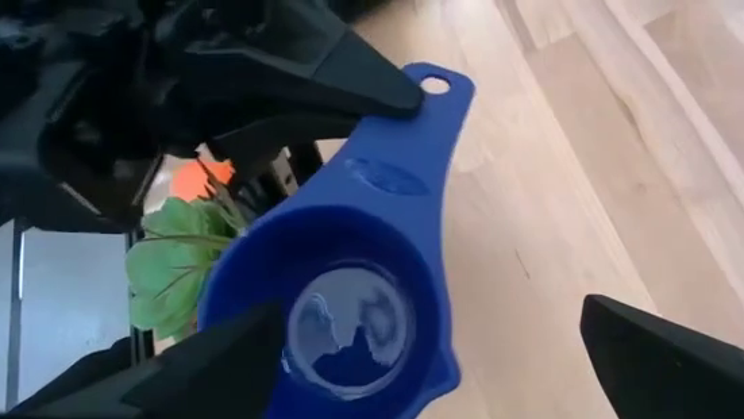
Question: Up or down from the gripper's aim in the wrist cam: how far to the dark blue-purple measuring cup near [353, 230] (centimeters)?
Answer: 1.2 centimeters up.

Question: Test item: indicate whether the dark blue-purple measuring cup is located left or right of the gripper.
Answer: Left.

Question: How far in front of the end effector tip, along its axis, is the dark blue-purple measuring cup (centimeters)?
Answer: Approximately 3.4 centimeters.

